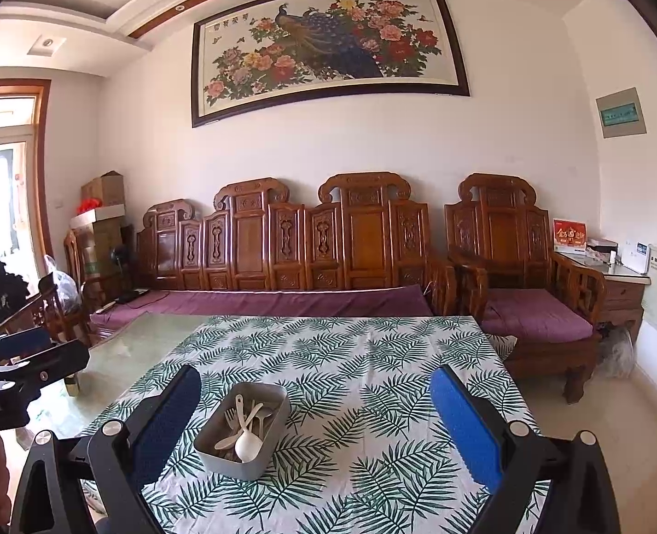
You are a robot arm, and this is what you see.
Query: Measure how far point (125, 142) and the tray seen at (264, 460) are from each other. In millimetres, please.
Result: The distance of point (125, 142) from the tray seen at (264, 460) is about 2596 mm.
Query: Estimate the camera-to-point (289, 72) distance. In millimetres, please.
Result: Point (289, 72) has a depth from the camera of 1476 mm.
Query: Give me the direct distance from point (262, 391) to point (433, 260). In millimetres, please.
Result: Straight-line distance, point (262, 391) to point (433, 260): 1010 mm.
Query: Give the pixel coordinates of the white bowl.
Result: The camera can't see the white bowl from here.
